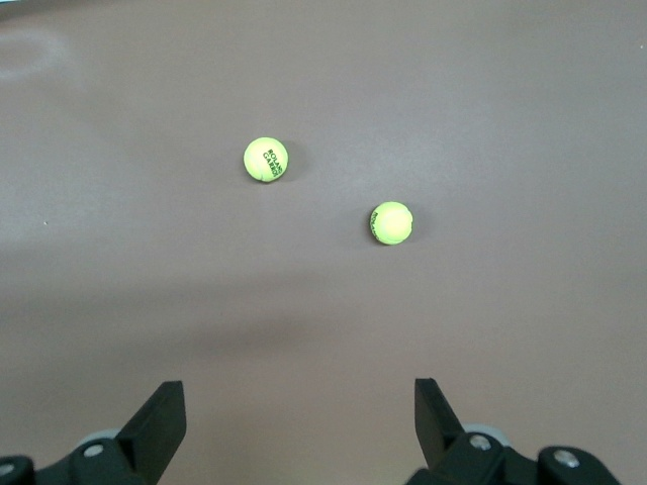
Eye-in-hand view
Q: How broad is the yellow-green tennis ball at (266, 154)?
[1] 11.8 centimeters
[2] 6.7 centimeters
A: 2
